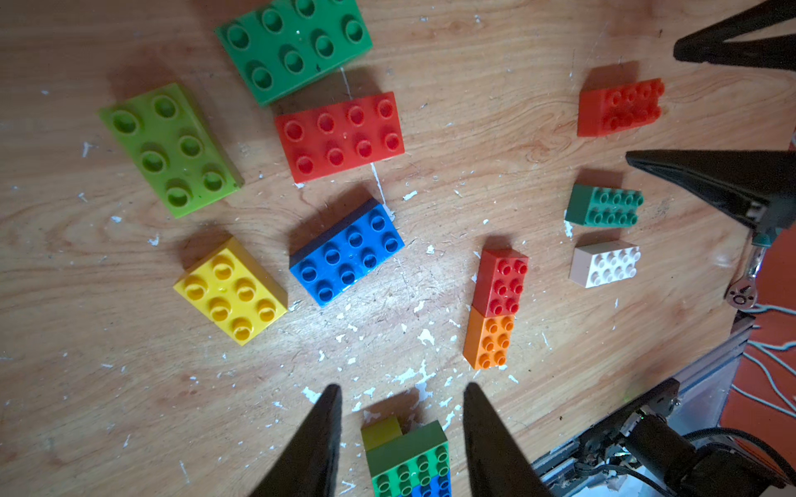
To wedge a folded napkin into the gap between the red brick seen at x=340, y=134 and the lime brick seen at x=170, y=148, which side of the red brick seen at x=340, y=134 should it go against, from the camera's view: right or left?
left
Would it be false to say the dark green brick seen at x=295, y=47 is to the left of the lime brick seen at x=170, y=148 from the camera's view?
yes
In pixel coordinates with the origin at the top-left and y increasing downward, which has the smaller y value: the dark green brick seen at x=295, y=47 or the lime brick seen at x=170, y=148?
the dark green brick
